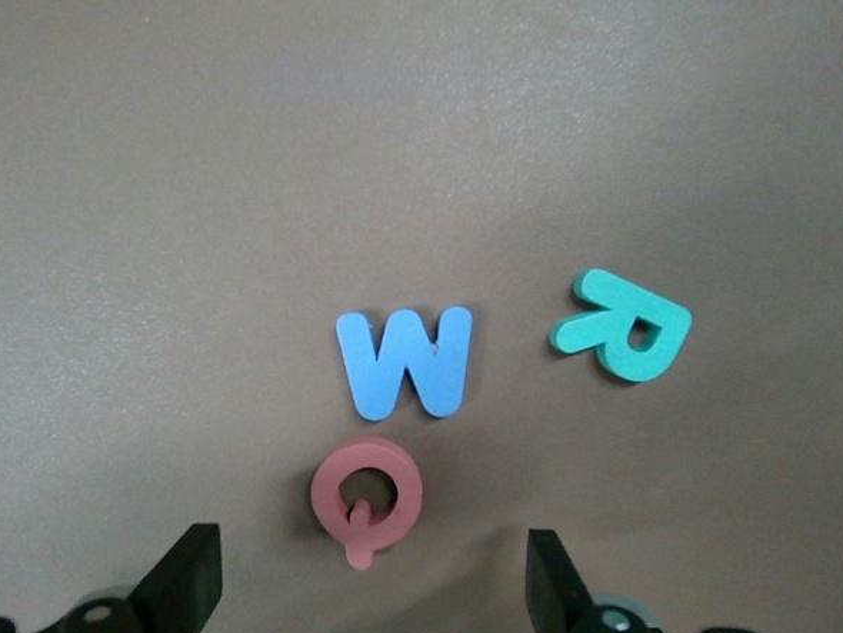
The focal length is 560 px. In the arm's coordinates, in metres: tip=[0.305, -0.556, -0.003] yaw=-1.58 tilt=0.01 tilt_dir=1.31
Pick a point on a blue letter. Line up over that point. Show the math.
Blue letter: at (437, 365)
Spot straight below the gripper: (374, 558)
Error right in the image ≈ 0.019 m
Error up in the image ≈ 0.058 m
Image right, in the arm's axes = (cos(yaw), sin(yaw)) = (cos(-1.58), sin(-1.58)) = (-0.009, -1.000)
Image up, in the arm's axes = (-sin(yaw), cos(yaw)) = (1.000, -0.009)
Move = error right × image right + error up × image up = 0.019 × (-0.009, -1.000) + 0.058 × (1.000, -0.009) = (0.058, -0.020) m
Goal = tip + move = (0.305, -0.556) + (0.058, -0.020) = (0.363, -0.576) m
Length of the move = √(0.058² + (-0.020)²) = 0.061 m
Lined up to begin with (within 0.02 m)? 0.061 ≥ 0.02, so no
